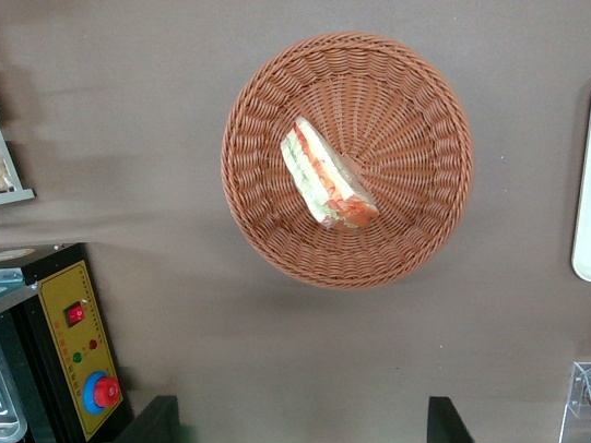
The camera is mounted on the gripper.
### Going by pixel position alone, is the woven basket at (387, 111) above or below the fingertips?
above

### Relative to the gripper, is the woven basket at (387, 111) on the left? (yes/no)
no

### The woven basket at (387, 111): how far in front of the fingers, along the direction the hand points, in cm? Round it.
38 centimetres

